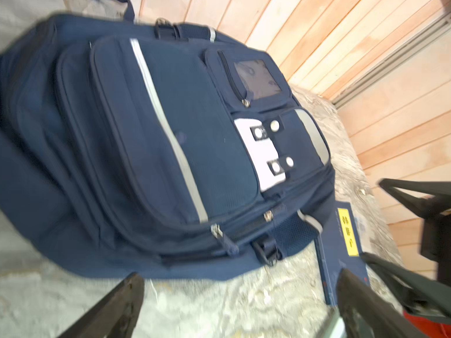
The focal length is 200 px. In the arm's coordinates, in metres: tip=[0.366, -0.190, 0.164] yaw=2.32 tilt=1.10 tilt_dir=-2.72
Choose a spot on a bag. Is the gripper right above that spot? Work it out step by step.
Bag: pixel (148, 150)
Spot straight below the gripper: (156, 288)
Offset right in the image: about -0.045 m
Offset up in the image: about 0.113 m
Image right, in the arm's axes = (cos(yaw), sin(yaw)) = (cos(2.32), sin(2.32)) = (-0.681, 0.732)
Image up, in the arm's axes = (-sin(yaw), cos(yaw)) = (-0.732, -0.681)
Move = offset right * image right + offset up * image up = -0.045 * (-0.681, 0.732) + 0.113 * (-0.732, -0.681) = (-0.052, -0.110) m
Target = tip + move = (0.366, -0.190) + (-0.052, -0.110) = (0.314, -0.300) m
Distance to move = sqrt((-0.052)^2 + (-0.110)^2) = 0.122 m
Lined up (within 0.02 m)? 0.122 >= 0.02, so no
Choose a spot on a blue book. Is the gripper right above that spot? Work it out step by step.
Blue book: pixel (338, 242)
Spot straight below the gripper: (156, 288)
Offset right in the image: about 0.340 m
Offset up in the image: about 0.077 m
Image right, in the arm's axes = (cos(yaw), sin(yaw)) = (cos(2.32), sin(2.32)) = (-0.681, 0.732)
Image up, in the arm's axes = (-sin(yaw), cos(yaw)) = (-0.732, -0.681)
Move = offset right * image right + offset up * image up = 0.340 * (-0.681, 0.732) + 0.077 * (-0.732, -0.681) = (-0.288, 0.196) m
Target = tip + move = (0.366, -0.190) + (-0.288, 0.196) = (0.078, 0.006) m
Distance to move = sqrt((-0.288)^2 + 0.196^2) = 0.348 m
Lined up (within 0.02 m)? 0.348 >= 0.02, so no
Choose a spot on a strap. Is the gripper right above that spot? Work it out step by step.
Strap: pixel (123, 0)
Spot straight below the gripper: (156, 288)
Offset right in the image: about -0.140 m
Offset up in the image: about 0.400 m
Image right, in the arm's axes = (cos(yaw), sin(yaw)) = (cos(2.32), sin(2.32)) = (-0.681, 0.732)
Image up, in the arm's axes = (-sin(yaw), cos(yaw)) = (-0.732, -0.681)
Move = offset right * image right + offset up * image up = -0.140 * (-0.681, 0.732) + 0.400 * (-0.732, -0.681) = (-0.197, -0.375) m
Target = tip + move = (0.366, -0.190) + (-0.197, -0.375) = (0.169, -0.565) m
Distance to move = sqrt((-0.197)^2 + (-0.375)^2) = 0.424 m
Lined up (within 0.02 m)? 0.424 >= 0.02, so no
